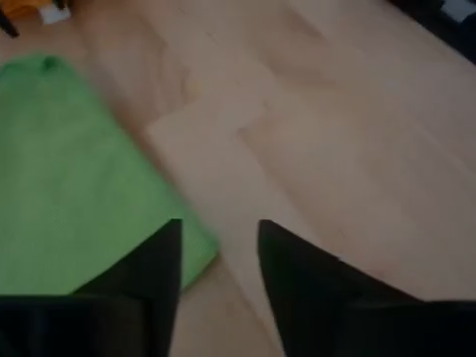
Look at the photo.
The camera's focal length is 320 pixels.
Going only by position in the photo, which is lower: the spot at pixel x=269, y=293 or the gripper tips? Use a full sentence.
In the photo, the spot at pixel x=269, y=293 appears lower than the gripper tips.
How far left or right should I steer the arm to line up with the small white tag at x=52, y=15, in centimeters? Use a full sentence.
For the fingers to line up with the small white tag at x=52, y=15, the hand should shift 12.4 cm left.
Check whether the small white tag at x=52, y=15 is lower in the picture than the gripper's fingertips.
No.
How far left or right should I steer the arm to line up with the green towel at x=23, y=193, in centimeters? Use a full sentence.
For the fingers to line up with the green towel at x=23, y=193, the hand should shift 11.4 cm left.
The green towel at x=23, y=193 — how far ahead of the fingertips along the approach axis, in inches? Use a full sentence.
Measured along the approach axis, the fingertips are short of the green towel at x=23, y=193 by 3.1 in.
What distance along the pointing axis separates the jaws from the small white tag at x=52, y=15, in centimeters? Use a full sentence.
Along where the gripper points, the separation between its tips and the small white tag at x=52, y=15 is 18.1 cm.
